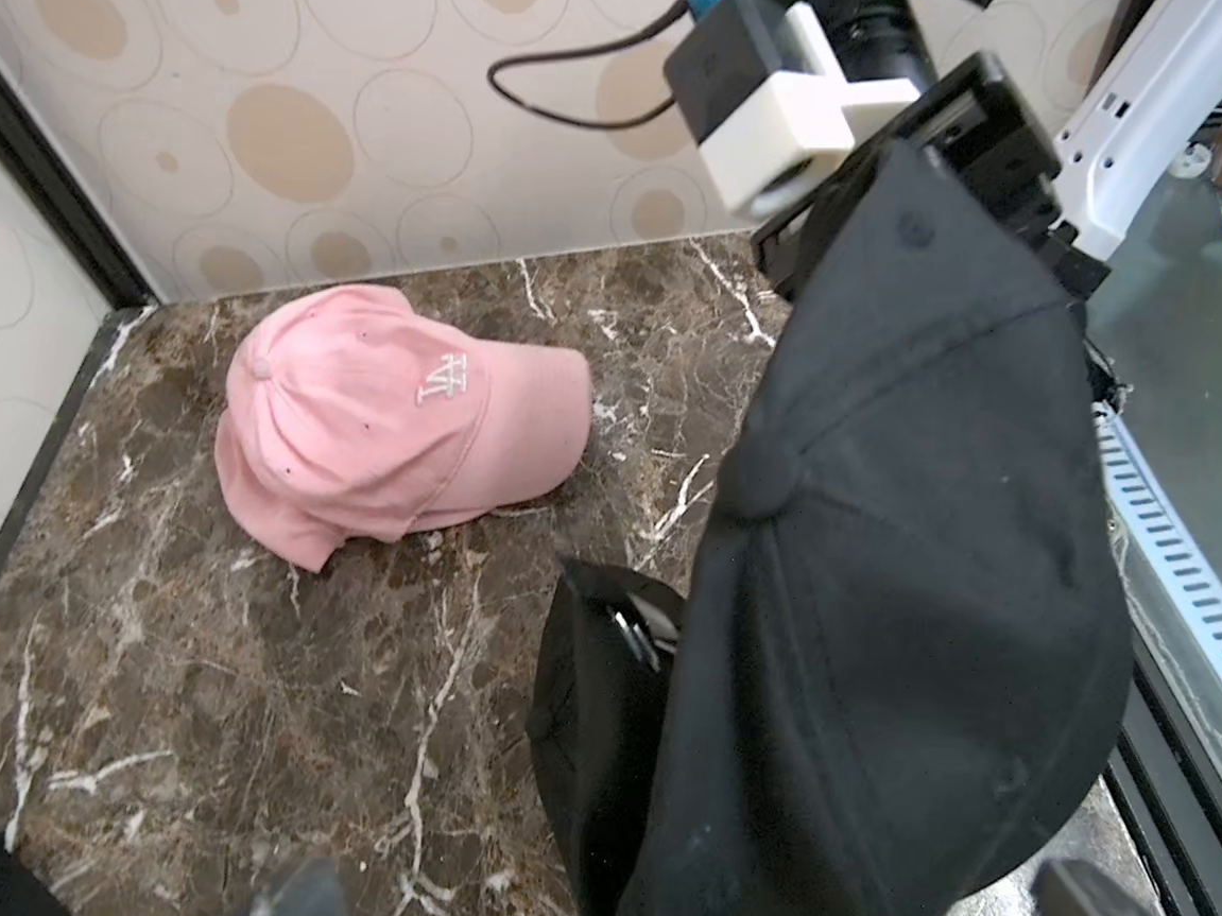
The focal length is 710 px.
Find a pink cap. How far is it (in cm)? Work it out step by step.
Location: (390, 427)
Endpoints: (358, 283), (437, 526)
Size in the image = sqrt((437 - 358)^2 + (526 - 283)^2) = 256 px
Real size ≈ 18.9 cm
Depth = focal length * real size / size in the image = 710 * 18.9 / 256 = 52.4 cm
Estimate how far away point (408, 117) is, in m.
0.660
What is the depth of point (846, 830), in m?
0.127
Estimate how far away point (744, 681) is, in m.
0.134
